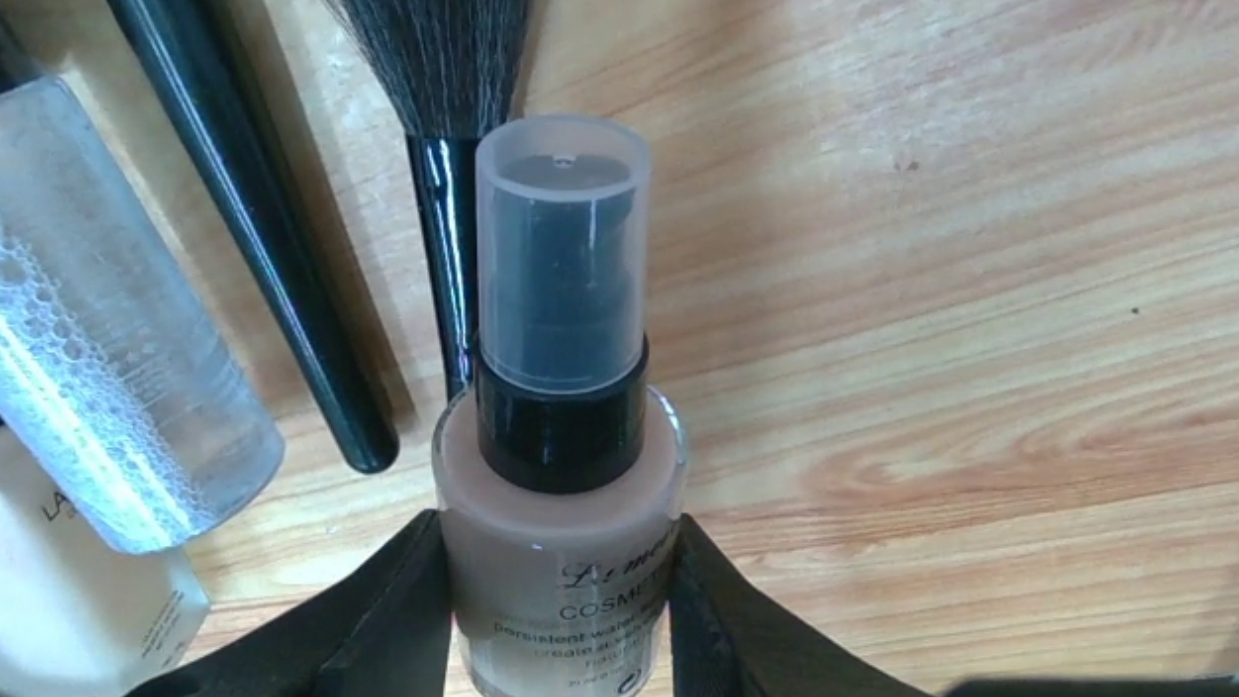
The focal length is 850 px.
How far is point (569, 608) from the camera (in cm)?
11.7
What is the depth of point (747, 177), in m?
0.13
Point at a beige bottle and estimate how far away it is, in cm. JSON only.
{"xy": [561, 444], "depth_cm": 10.5}
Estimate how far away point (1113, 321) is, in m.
0.14
